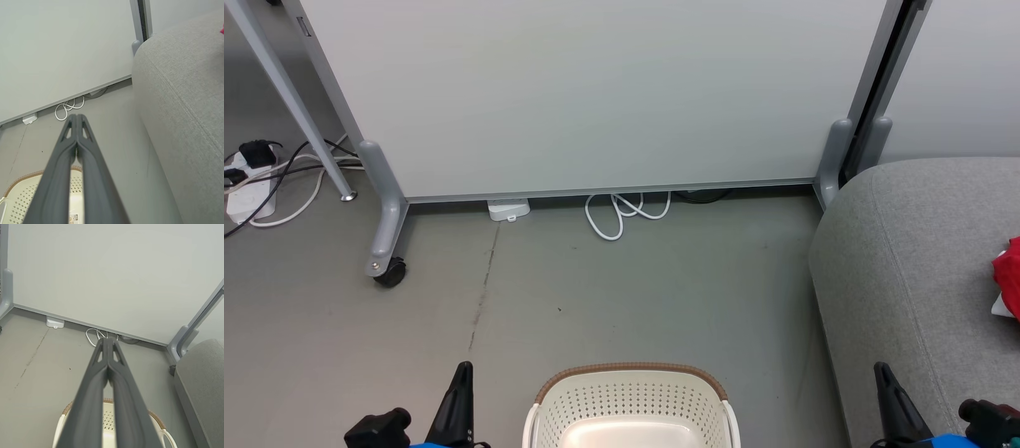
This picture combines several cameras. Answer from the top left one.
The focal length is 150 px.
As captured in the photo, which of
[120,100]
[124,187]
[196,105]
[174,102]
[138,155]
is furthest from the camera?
[120,100]

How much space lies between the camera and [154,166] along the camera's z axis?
1.813 ft

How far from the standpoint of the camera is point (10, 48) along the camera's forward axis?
23.70 inches

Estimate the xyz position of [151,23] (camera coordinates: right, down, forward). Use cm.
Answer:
(16.9, -38.7, 69.9)

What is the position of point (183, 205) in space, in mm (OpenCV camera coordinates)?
(125, 168, 298)

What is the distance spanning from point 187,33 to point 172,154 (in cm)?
28.4

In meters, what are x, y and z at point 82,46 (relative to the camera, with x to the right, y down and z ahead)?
(-0.135, -0.301, 0.683)

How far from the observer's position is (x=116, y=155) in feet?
2.00

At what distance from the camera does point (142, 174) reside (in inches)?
21.36

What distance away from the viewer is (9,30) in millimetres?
556

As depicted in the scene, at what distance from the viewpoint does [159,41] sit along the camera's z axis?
0.42m

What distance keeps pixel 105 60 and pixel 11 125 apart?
76.5cm

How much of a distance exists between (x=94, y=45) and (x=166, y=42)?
0.39 meters

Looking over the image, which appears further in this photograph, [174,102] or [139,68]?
[139,68]

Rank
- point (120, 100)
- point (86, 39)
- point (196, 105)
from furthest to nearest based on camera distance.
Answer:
point (120, 100)
point (86, 39)
point (196, 105)

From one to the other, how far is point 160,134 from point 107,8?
21.62 inches

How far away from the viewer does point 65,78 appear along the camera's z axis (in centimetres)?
76.5

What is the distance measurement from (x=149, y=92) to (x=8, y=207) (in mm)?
525

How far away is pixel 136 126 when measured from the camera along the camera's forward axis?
2.275 ft

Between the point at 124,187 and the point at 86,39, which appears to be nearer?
the point at 124,187

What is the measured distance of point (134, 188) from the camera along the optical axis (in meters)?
0.52

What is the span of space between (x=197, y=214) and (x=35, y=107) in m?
0.85
